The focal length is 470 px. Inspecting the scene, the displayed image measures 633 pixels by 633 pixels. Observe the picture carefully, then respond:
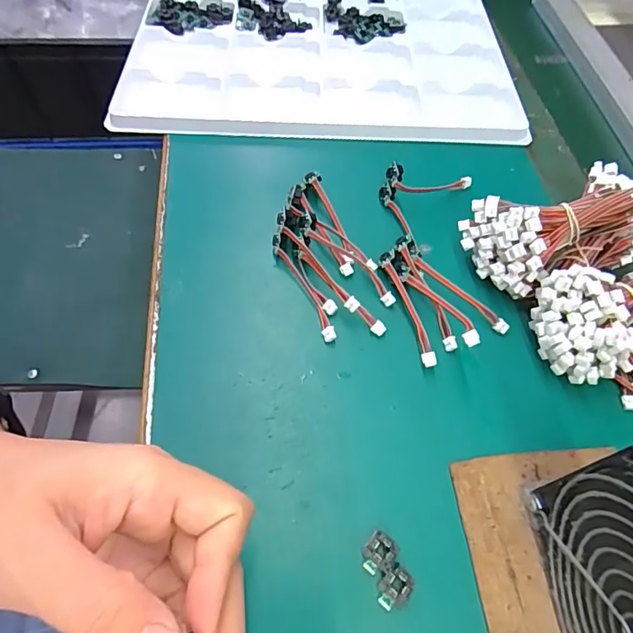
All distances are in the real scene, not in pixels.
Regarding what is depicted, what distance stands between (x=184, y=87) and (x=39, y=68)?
0.604 m

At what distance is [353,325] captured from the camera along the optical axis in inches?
12.21

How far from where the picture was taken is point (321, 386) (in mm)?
290

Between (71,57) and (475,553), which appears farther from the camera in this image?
(71,57)

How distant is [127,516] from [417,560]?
150 millimetres

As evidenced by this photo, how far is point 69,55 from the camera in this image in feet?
2.729

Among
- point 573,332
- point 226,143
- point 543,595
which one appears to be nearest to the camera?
point 543,595

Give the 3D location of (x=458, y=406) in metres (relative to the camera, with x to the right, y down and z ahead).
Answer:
(0.085, 0.053, 0.287)

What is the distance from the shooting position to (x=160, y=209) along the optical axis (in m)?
0.351

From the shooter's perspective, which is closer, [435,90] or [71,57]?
[435,90]

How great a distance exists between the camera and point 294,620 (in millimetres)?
236

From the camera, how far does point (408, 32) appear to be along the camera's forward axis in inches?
18.53

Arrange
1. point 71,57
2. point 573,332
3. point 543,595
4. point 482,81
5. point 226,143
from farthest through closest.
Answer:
point 71,57 > point 482,81 > point 226,143 > point 573,332 > point 543,595

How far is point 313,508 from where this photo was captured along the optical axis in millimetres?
256

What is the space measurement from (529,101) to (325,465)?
0.388 meters

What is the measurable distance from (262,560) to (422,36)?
49.1 cm

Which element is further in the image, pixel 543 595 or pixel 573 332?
pixel 573 332

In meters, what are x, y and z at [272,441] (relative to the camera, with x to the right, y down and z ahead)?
(-0.024, 0.070, 0.272)

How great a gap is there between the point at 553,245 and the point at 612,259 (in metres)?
0.059

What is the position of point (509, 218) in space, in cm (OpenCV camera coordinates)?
(12.1, -6.2, 29.3)

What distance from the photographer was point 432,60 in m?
0.460

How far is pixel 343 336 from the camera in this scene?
1.004 ft

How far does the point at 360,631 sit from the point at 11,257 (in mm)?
660
